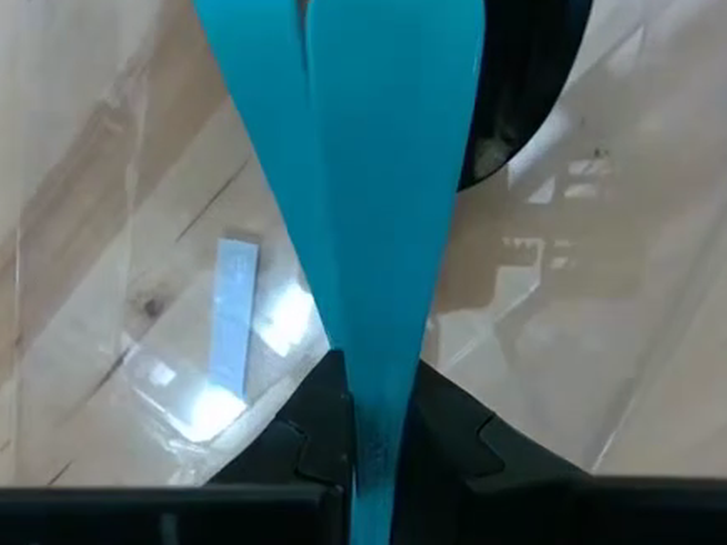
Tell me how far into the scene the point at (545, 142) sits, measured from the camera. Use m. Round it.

0.10 m.

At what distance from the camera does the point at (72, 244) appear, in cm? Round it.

12 cm.

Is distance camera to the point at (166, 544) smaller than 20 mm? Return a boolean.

False

